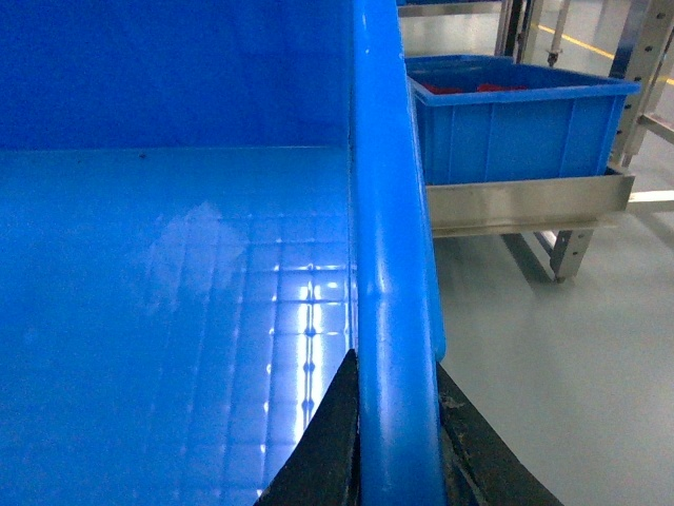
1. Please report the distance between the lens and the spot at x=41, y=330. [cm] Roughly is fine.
25 centimetres
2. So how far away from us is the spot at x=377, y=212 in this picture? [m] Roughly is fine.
0.10 metres
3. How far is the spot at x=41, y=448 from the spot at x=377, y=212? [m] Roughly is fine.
0.23 metres
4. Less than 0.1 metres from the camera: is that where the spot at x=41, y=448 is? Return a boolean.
false
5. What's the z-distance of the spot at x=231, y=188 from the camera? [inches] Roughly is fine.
12 inches
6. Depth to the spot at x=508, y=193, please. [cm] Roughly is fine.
81 centimetres
